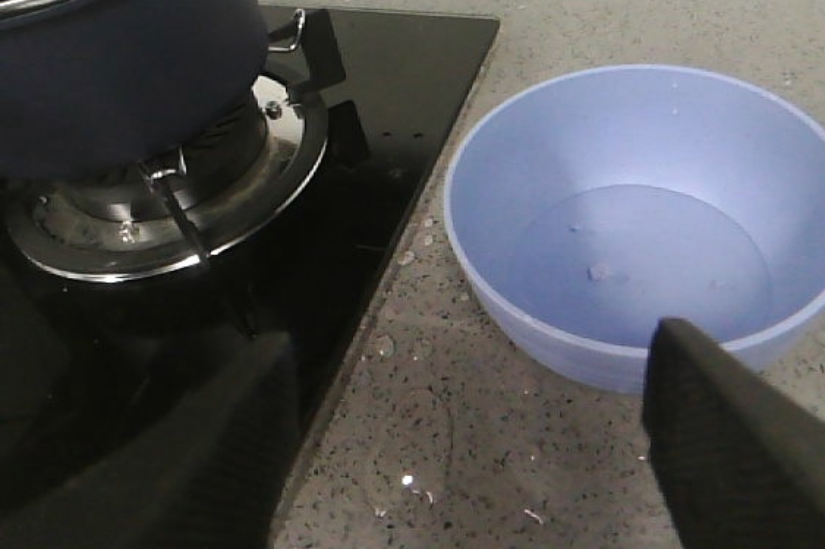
To close up the space between the gripper and the lighter blue bowl at x=623, y=198, which way should the gripper move sideways? right
Along the horizontal axis of the image, is the lighter blue bowl at x=623, y=198 left or right of the pot at x=135, y=32? right
Hey, if I want the gripper to line up with the pot at x=135, y=32, should it head down or up in the picture? up
In the image, is the pot at x=135, y=32 up or down from the lighter blue bowl at x=623, y=198? up
Can you tell me whether moving the gripper 30cm forward would leave its fingertips short of the pot at x=135, y=32? Return a boolean. false
